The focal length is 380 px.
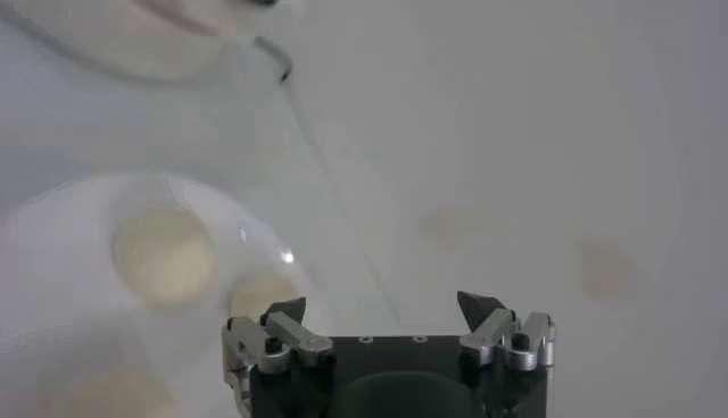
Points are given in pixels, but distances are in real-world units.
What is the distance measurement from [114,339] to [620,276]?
1.872ft

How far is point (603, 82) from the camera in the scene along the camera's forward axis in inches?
19.59

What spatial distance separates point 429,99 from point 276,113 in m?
0.244

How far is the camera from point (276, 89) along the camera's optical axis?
2.115ft

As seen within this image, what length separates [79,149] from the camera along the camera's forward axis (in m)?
0.304

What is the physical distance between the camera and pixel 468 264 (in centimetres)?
57.5

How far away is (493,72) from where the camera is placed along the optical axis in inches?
21.68

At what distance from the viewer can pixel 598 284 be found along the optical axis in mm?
509

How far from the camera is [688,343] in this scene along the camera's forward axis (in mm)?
474

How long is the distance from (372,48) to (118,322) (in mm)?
533

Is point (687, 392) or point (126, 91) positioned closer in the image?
point (126, 91)

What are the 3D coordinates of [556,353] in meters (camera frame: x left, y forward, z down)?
(-0.272, 0.533, 0.198)

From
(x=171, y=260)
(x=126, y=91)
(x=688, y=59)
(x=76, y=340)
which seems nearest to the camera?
(x=76, y=340)

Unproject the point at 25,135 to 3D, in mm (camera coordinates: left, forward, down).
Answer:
(253, 275, -59)

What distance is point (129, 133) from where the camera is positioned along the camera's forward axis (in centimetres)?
35.2

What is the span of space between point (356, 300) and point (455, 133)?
29.3 cm

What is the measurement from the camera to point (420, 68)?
0.591m

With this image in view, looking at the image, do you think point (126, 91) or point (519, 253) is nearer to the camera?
point (126, 91)

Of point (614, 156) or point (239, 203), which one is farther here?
point (614, 156)

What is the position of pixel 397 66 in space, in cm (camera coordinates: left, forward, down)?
(-4.9, 60.4, -24.1)

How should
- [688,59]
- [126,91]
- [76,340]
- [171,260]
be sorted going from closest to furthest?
[76,340] → [171,260] → [126,91] → [688,59]

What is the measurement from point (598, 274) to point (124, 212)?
1.836ft

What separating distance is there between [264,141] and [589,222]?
0.468 m
